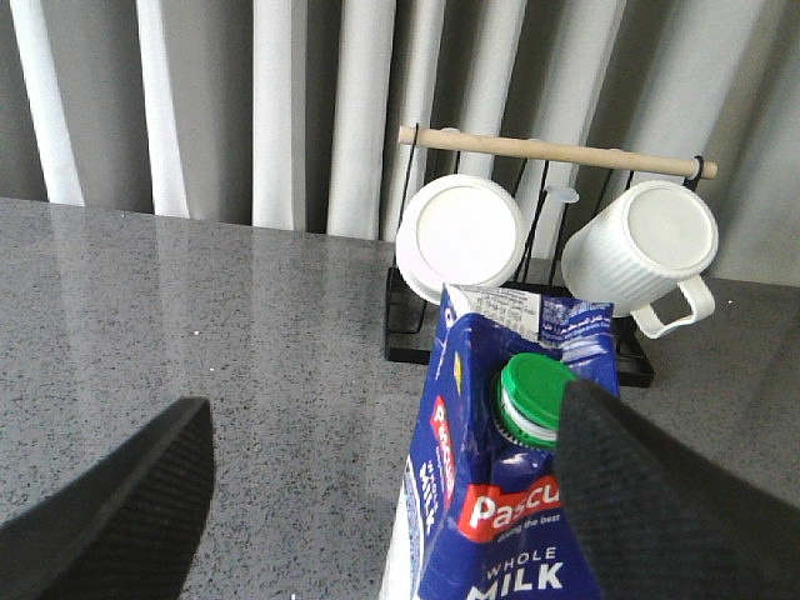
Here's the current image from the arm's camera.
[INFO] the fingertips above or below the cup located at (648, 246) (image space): below
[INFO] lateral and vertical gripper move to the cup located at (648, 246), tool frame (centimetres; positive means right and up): (17.3, -5.8)
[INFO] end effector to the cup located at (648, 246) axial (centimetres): 30.3
